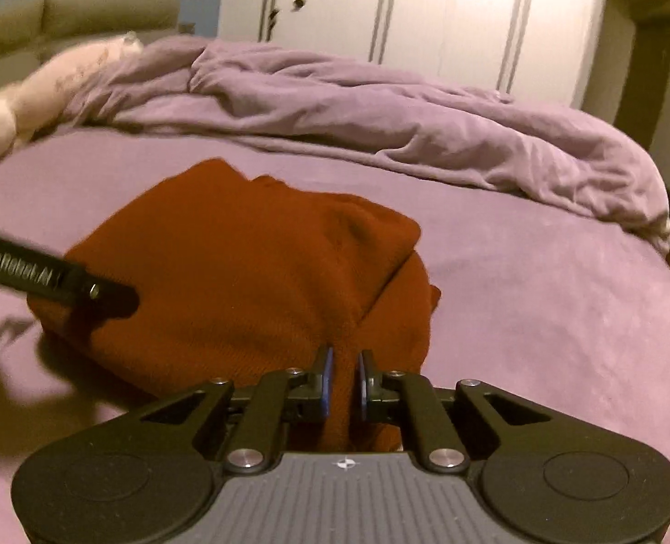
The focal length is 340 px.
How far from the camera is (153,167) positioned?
16.92 inches

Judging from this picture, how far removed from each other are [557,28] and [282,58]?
1.772 m

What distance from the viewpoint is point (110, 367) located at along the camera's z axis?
4.78 inches

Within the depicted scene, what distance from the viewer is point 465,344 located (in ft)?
0.684

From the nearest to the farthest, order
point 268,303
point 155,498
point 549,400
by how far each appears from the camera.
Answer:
point 155,498, point 268,303, point 549,400

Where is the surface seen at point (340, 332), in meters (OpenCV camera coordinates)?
(0.002, 0.026, 0.143)

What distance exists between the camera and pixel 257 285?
0.496 ft

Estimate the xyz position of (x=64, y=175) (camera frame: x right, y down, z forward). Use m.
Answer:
(-0.421, -0.152, 0.391)

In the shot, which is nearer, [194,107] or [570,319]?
[570,319]

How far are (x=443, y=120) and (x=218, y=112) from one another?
0.407 metres

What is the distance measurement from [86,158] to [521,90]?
2127 mm

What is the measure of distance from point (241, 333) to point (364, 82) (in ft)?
2.682

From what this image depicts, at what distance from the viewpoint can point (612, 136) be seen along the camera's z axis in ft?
1.618

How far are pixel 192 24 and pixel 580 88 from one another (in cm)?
250.6

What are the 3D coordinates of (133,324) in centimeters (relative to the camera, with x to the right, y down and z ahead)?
(-9.0, 2.3, 13.2)

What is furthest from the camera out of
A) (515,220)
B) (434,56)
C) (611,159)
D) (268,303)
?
(434,56)

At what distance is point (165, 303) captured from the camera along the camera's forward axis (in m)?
0.142

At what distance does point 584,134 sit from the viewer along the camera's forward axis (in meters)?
0.510

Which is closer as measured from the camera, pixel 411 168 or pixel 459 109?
pixel 411 168

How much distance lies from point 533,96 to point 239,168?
1.979m

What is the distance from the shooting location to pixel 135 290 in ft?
0.461

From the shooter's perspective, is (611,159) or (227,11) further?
(227,11)

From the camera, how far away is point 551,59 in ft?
4.679
